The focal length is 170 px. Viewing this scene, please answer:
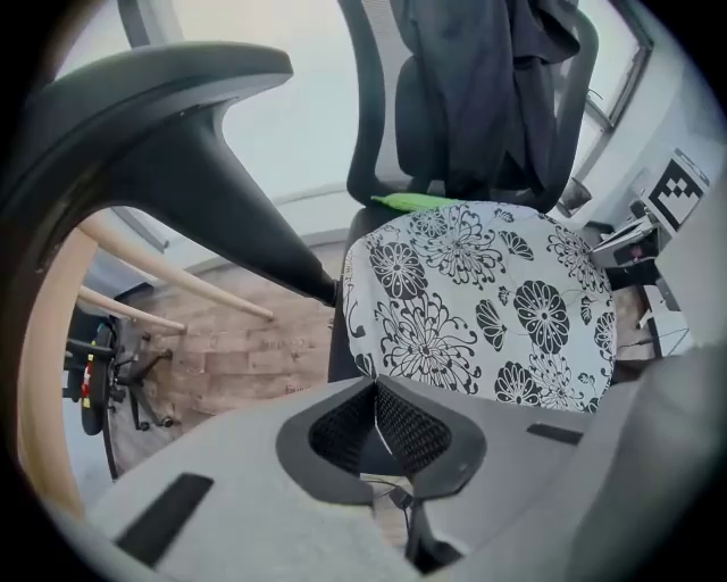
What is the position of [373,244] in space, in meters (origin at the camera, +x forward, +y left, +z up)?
(0.223, -0.007, 0.060)

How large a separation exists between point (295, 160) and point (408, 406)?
1034 millimetres

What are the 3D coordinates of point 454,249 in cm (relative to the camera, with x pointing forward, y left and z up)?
(24.3, -13.4, 6.3)

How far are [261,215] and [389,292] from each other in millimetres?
148

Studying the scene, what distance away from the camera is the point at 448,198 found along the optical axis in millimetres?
296

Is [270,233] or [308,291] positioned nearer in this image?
[270,233]

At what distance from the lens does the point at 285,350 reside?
65.8 centimetres

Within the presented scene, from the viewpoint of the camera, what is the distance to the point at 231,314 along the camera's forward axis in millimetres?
716

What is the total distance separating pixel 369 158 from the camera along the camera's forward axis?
241mm

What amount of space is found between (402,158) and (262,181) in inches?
36.52

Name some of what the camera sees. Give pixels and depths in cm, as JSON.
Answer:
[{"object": "cushion", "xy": [477, 301], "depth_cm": 21.0}]

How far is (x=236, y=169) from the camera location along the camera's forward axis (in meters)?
0.06

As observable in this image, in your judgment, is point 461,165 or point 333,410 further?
point 461,165

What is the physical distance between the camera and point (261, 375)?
616mm

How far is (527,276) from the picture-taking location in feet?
0.71

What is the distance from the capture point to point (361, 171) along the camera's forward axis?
265 mm

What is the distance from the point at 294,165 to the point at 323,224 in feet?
1.23

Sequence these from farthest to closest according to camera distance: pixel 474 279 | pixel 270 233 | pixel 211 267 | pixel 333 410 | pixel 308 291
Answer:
pixel 211 267 → pixel 474 279 → pixel 308 291 → pixel 270 233 → pixel 333 410
